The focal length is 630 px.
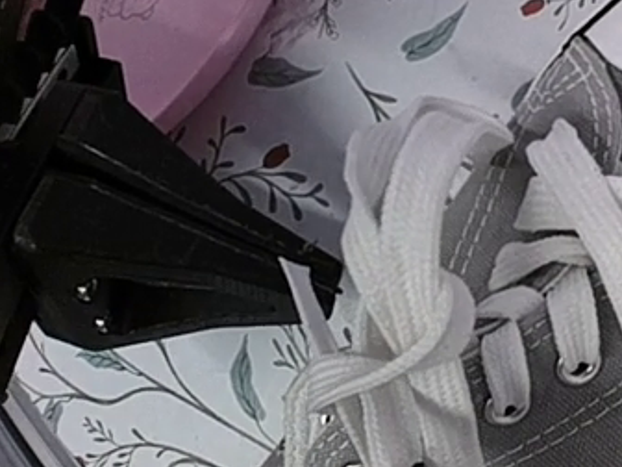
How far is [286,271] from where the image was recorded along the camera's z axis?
0.506ft

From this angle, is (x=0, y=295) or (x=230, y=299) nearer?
(x=0, y=295)

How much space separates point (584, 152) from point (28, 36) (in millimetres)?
104

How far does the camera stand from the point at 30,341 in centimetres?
27.3

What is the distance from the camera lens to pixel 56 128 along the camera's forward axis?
14.5 centimetres

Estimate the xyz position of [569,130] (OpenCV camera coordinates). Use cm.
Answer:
(5.0, -2.0, 11.4)

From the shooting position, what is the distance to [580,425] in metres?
0.114

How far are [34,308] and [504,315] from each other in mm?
118

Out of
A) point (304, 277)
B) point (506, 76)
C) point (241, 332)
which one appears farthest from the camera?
point (241, 332)

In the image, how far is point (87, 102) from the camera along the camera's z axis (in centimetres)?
14.9

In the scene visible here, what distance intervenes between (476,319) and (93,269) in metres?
0.085

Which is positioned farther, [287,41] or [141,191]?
[287,41]

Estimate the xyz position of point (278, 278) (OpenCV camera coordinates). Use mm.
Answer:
(-8, 11, 154)

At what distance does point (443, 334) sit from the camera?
102 mm

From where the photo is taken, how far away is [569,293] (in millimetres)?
108

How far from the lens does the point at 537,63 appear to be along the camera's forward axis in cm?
17.7

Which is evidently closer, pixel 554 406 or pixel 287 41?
pixel 554 406

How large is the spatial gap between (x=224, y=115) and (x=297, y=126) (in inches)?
1.35

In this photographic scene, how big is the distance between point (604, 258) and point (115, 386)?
0.642 feet

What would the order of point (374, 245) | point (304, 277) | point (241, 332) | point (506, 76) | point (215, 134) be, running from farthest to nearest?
point (215, 134)
point (241, 332)
point (506, 76)
point (304, 277)
point (374, 245)

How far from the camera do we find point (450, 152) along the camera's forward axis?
103 millimetres

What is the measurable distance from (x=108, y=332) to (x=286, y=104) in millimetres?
101

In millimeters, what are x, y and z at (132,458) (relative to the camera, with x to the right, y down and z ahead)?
(-70, 87, 229)
